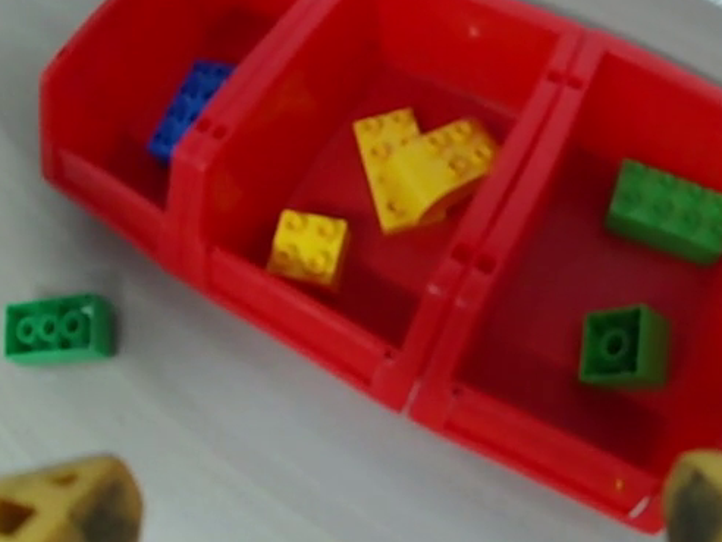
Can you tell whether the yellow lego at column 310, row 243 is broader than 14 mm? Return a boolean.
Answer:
True
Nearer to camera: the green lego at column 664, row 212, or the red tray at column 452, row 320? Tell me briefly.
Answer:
The red tray, by the look of it.
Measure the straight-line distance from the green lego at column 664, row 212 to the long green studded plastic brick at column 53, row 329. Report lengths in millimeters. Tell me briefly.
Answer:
320 mm or so.
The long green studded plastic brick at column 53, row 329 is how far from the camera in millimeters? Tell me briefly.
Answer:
Around 283 mm.
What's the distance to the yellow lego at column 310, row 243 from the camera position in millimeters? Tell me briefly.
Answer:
Roughly 286 mm from the viewpoint.
